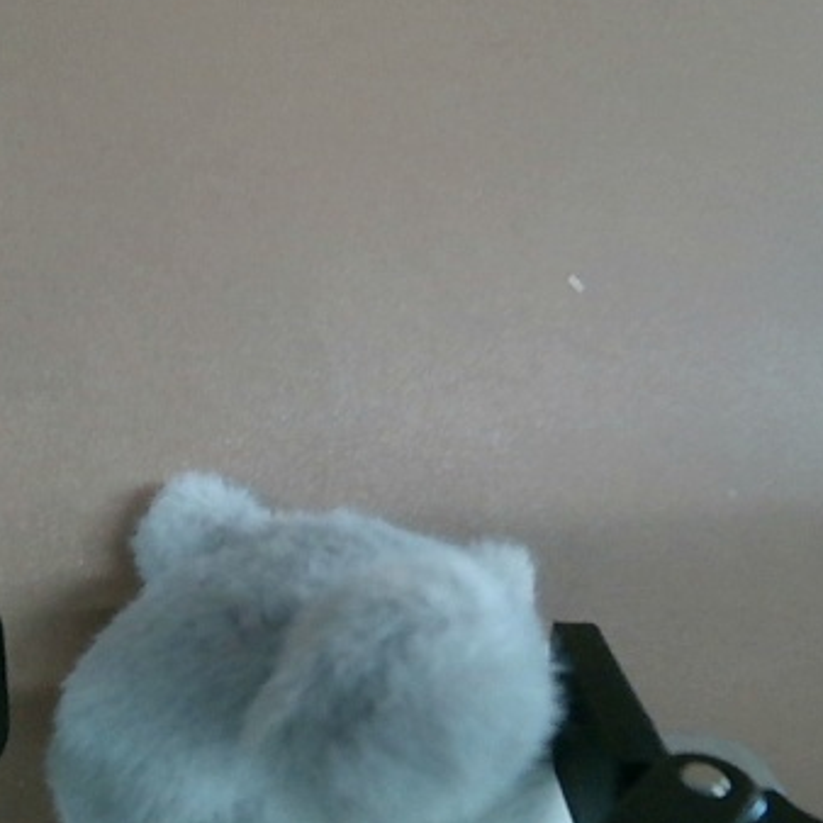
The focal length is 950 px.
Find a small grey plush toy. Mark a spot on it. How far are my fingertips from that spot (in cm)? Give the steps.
Where the fingertips would meet: at (277, 678), depth ≈ 16.4 cm
Small grey plush toy: at (315, 712), depth ≈ 11.6 cm
Ahead = object depth − fingertip depth = 11.6 − 16.4 = -4.8 cm
Right of the fingertips ≈ 0.8 cm
Down from the fingertips ≈ -1.4 cm
Total distance = √(ahead² + right² + down²) = √((-4.8)² + 0.8² + (-1.4)²) = 5.1 cm
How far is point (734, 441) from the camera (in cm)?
24.2
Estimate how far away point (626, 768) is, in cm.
11.5
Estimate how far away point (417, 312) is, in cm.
21.5
